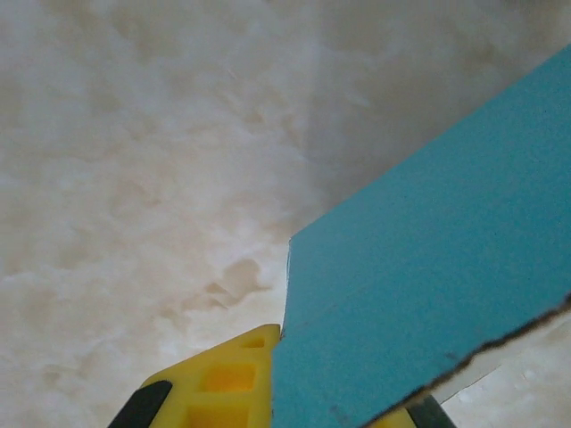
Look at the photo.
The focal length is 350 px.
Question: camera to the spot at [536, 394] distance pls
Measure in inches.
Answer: 9.4 inches

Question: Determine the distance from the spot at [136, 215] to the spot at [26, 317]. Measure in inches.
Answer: 4.3 inches

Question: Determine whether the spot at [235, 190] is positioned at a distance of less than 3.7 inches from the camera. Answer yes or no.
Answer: No

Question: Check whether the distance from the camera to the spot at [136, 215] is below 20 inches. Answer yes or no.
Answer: Yes

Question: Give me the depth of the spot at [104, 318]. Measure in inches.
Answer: 9.5 inches

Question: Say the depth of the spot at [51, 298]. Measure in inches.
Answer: 9.5 inches

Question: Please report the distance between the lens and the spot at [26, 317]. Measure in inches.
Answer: 9.5 inches

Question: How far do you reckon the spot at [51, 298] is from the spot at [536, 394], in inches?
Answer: 13.4 inches

